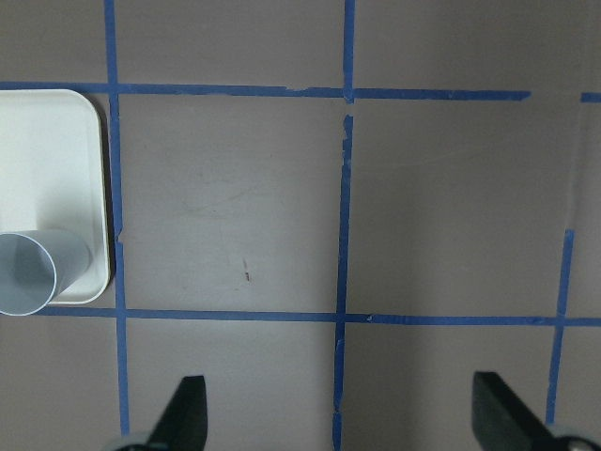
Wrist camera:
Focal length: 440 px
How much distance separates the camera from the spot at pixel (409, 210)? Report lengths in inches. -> 18.3
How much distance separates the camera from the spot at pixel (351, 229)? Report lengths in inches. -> 18.5
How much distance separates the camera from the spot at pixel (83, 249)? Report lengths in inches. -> 18.0
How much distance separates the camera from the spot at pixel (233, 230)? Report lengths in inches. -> 18.5
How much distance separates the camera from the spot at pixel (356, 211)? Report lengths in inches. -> 18.3
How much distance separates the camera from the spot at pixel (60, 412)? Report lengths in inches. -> 20.1
